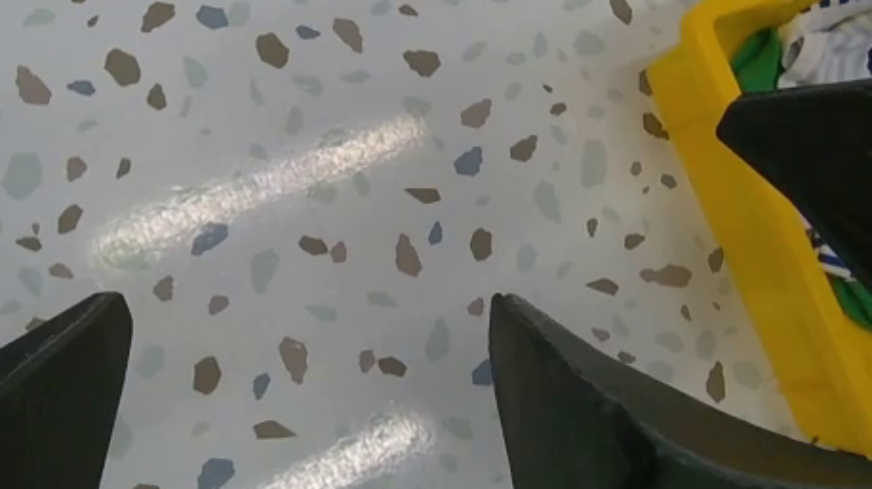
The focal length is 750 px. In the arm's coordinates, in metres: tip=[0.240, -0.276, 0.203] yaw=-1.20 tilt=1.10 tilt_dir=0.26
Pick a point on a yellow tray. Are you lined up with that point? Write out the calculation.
Yellow tray: at (861, 392)
Where the gripper would land if lowered vertically: (228, 347)
Gap right in the picture ≈ 0.280 m
Gap up in the picture ≈ -0.020 m
Picture right, in the arm's axes = (cos(yaw), sin(yaw)) = (cos(-1.20), sin(-1.20)) = (0.362, -0.932)
Picture up, in the arm's axes = (-sin(yaw), cos(yaw)) = (0.932, 0.362)
Move = gap right · picture right + gap up · picture up = 0.280 · (0.362, -0.932) + (-0.020) · (0.932, 0.362) = (0.083, -0.268) m
Target = tip + move = (0.240, -0.276) + (0.083, -0.268) = (0.323, -0.544) m
Distance to move = √(0.083² + (-0.268)²) = 0.281 m
Lined up (within 0.02 m)? 0.281 ≥ 0.02, so no
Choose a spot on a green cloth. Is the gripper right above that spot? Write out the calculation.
Green cloth: at (756, 63)
Where the gripper would land if lowered vertically: (228, 347)
Gap right in the picture ≈ 0.287 m
Gap up in the picture ≈ 0.159 m
Picture right, in the arm's axes = (cos(yaw), sin(yaw)) = (cos(-1.20), sin(-1.20)) = (0.362, -0.932)
Picture up, in the arm's axes = (-sin(yaw), cos(yaw)) = (0.932, 0.362)
Move = gap right · picture right + gap up · picture up = 0.287 · (0.362, -0.932) + 0.159 · (0.932, 0.362) = (0.252, -0.210) m
Target = tip + move = (0.240, -0.276) + (0.252, -0.210) = (0.492, -0.486) m
Distance to move = √(0.252² + (-0.210)²) = 0.328 m
Lined up (within 0.02 m)? 0.328 ≥ 0.02, so no
